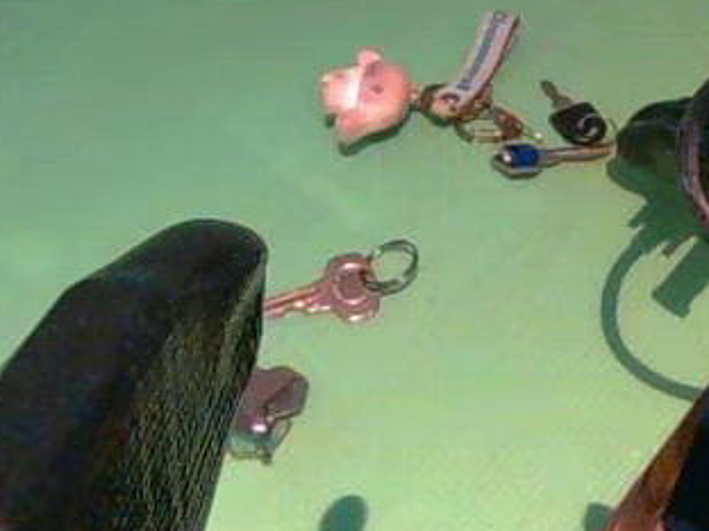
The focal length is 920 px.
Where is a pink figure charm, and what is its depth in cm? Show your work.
Pixel: (366, 94)
Endpoints: (326, 113), (405, 73)
Apparent size = √((405 − 326)² + (113 − 73)²) = 89 px
True size ≈ 3.7 cm
Depth = focal length × true size / apparent size = 920 × 3.7 / 89 = 38.2 cm
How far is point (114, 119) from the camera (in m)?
0.391
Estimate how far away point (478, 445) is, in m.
0.303
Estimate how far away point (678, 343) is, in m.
0.331
